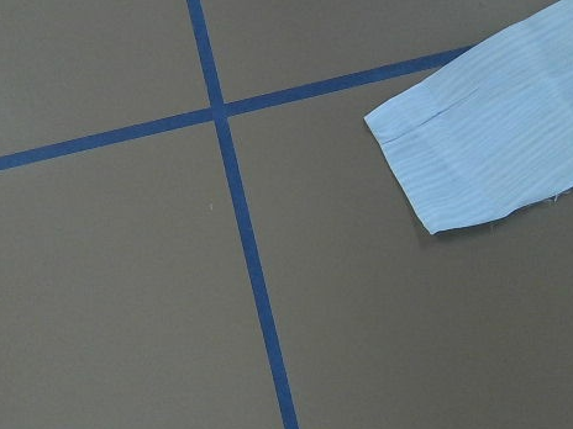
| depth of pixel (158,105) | 42.3 centimetres |
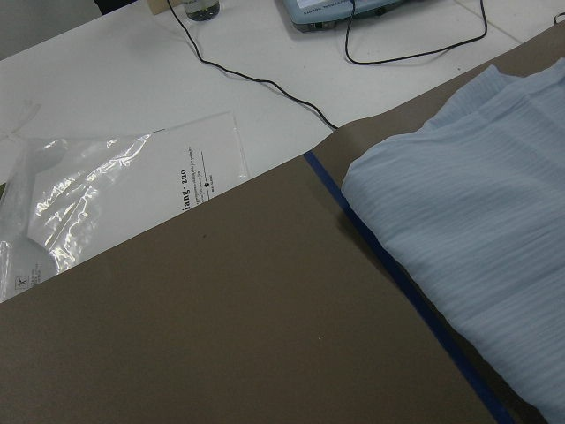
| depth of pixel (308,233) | 38.6 centimetres |
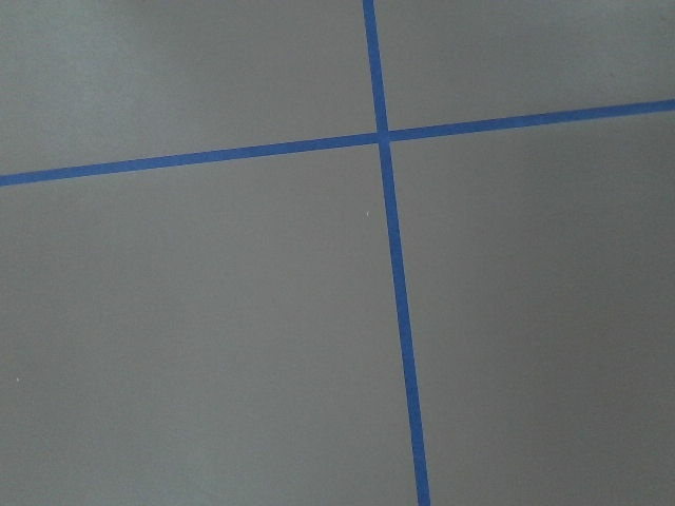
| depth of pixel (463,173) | 42.8 centimetres |
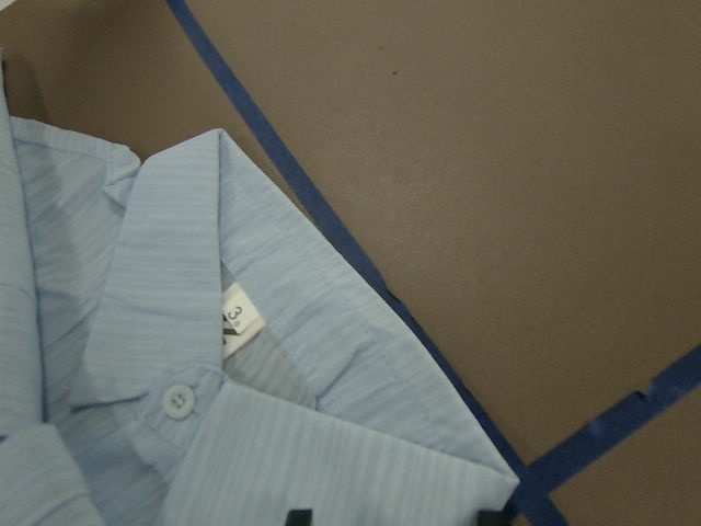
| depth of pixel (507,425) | 17.1 centimetres |
